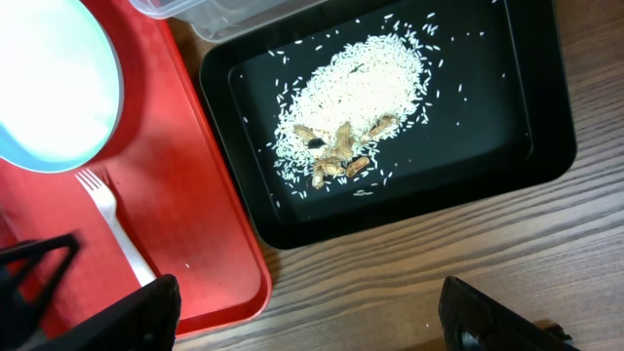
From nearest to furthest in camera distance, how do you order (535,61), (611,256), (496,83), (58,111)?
(535,61) < (496,83) < (611,256) < (58,111)

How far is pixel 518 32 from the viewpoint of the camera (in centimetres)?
25.7

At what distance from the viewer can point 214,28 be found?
284 millimetres

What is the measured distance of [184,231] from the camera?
34.0 centimetres

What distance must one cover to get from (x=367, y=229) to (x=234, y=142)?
14.7 centimetres

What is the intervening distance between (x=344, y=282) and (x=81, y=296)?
1.041 feet

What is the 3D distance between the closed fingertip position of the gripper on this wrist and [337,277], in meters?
0.251

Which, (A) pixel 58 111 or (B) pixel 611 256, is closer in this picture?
(B) pixel 611 256

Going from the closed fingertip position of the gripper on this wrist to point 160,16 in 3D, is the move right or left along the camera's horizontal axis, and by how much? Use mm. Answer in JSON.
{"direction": "left", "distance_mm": 93}

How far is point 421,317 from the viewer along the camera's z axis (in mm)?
332

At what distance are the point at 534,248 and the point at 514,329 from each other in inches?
11.80

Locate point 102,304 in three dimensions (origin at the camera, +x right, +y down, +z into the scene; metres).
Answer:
(-0.248, 0.156, 0.377)

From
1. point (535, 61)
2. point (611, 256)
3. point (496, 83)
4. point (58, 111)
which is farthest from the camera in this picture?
point (58, 111)

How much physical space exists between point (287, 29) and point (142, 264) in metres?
0.291

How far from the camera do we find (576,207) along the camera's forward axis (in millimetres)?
289

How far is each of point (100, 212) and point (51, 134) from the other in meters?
0.095

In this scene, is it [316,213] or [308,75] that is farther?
[316,213]

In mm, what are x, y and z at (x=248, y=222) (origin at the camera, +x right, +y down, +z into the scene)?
(-61, 49, 321)

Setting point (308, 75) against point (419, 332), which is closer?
point (308, 75)

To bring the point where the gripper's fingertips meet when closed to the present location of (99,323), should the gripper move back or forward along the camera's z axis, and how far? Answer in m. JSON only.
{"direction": "back", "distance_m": 0.031}

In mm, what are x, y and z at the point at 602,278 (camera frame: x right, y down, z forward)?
(281, 99, 301)

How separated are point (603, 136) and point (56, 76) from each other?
51.6cm

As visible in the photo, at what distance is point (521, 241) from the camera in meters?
0.302

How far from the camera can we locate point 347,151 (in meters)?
0.292

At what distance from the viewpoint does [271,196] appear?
0.318 metres

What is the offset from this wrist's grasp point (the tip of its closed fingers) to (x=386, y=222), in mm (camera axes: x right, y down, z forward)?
(72, 9, 196)

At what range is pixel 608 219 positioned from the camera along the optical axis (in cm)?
28.8
